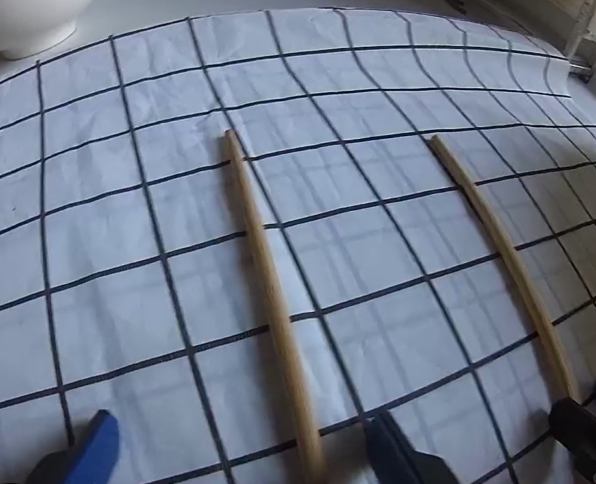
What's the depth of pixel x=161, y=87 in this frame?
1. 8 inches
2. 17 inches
1.

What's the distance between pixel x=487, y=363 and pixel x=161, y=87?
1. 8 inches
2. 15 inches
1.

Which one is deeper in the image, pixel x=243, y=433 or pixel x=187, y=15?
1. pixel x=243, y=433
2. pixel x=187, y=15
2.

